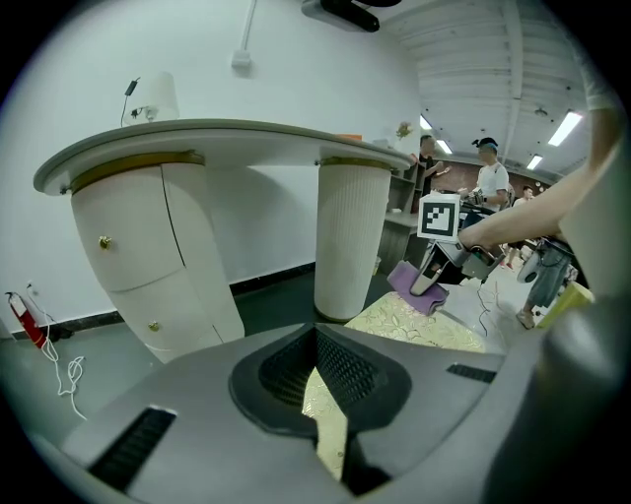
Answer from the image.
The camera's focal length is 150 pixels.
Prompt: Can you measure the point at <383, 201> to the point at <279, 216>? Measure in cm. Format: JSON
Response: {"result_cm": 57.1}

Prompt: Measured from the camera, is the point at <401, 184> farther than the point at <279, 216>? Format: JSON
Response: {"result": true}

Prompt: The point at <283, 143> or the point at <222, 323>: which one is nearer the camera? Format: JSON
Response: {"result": "point at <283, 143>"}

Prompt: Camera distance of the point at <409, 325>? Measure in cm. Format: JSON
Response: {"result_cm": 21.9}

